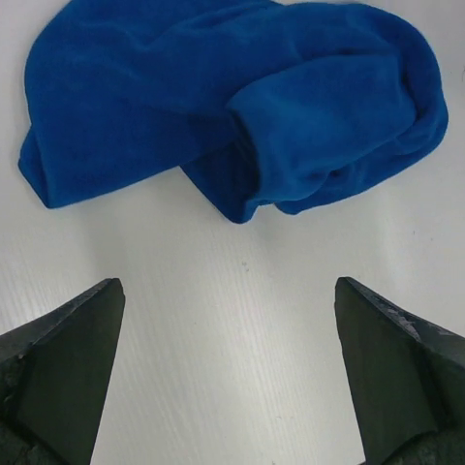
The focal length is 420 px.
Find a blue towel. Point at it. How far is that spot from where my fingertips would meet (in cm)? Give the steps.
Where the fingertips would meet: at (227, 286), depth ≈ 14.9 cm
Blue towel: at (264, 94), depth ≈ 28.0 cm
Forward = object depth - fingertip depth = 28.0 - 14.9 = 13.1 cm
Right of the fingertips ≈ 2.3 cm
Down from the fingertips ≈ -11.2 cm
Distance = √(forward² + right² + down²) = √(13.1² + 2.3² + (-11.2)²) = 17.4 cm
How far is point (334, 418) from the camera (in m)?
0.347
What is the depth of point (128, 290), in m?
0.304
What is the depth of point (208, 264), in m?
0.323
